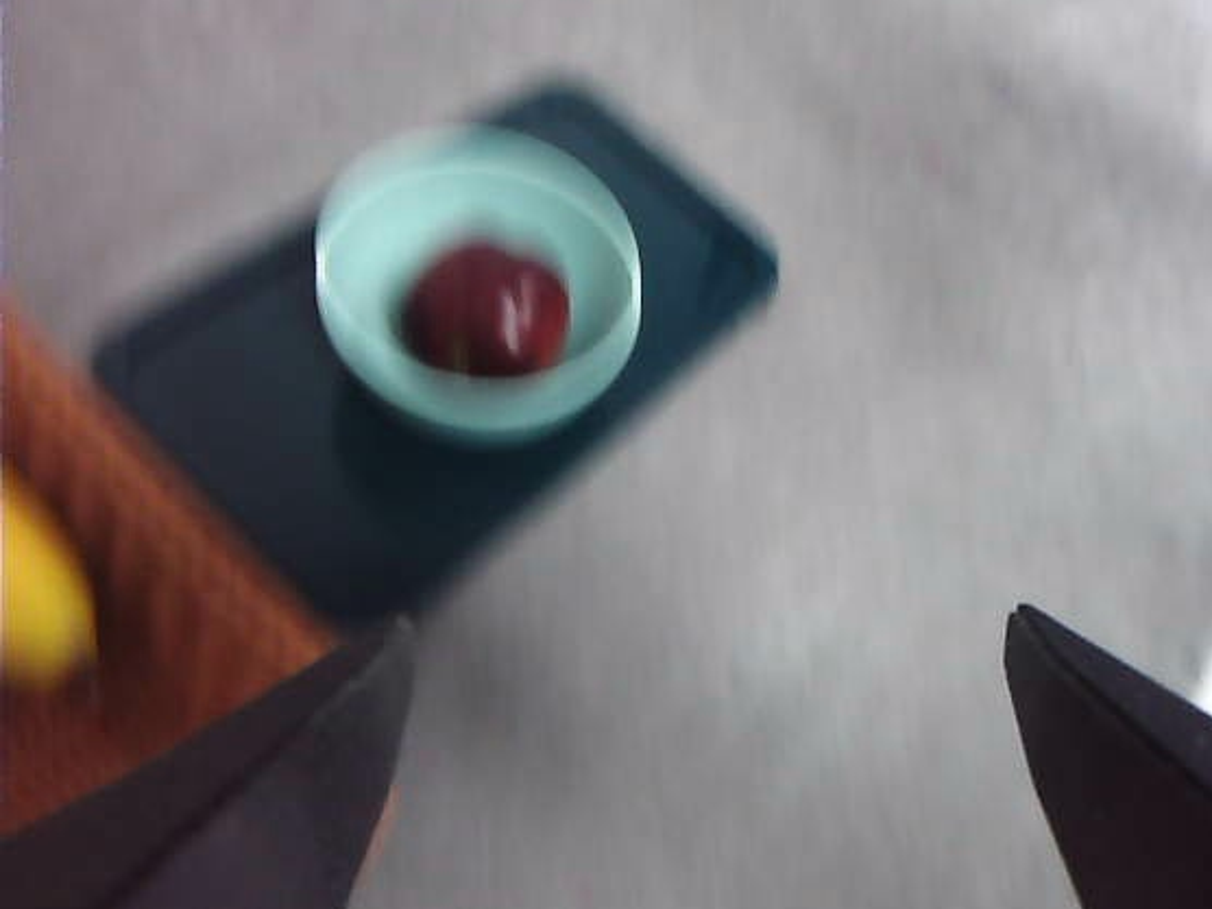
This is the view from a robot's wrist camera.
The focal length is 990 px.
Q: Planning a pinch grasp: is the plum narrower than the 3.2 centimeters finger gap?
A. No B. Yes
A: A. No
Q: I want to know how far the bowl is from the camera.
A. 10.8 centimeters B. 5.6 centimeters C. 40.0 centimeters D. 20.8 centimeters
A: C. 40.0 centimeters
